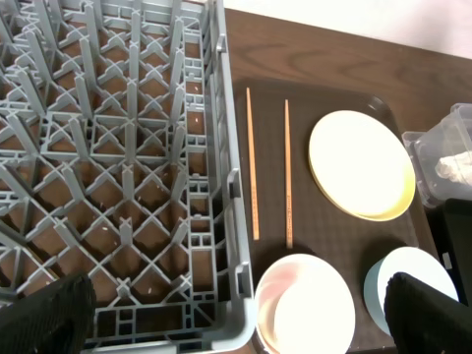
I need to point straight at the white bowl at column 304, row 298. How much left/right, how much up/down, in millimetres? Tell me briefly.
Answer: Move 84mm right and 229mm down.
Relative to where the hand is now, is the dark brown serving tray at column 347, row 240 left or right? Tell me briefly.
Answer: Right, as far as I can tell.
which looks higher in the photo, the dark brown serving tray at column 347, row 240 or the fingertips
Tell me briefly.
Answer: The dark brown serving tray at column 347, row 240 is higher in the photo.
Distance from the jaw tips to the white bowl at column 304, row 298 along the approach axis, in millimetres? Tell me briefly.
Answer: 212mm.
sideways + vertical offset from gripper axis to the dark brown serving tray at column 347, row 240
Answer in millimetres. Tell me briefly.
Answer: Move the gripper 157mm right and 203mm down.
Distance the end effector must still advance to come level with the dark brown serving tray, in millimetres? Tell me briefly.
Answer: Approx. 291mm.
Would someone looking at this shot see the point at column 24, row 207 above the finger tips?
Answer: Yes.
